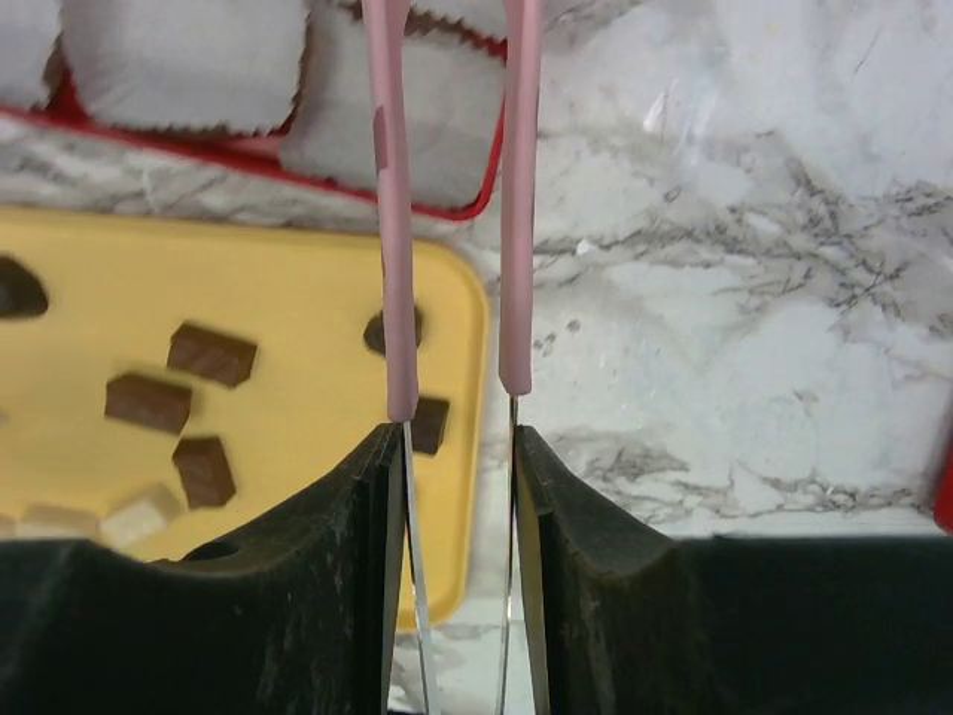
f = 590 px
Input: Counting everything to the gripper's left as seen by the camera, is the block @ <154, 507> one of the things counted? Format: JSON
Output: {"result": "yes"}
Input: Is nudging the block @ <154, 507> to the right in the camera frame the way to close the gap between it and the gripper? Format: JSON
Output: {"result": "yes"}
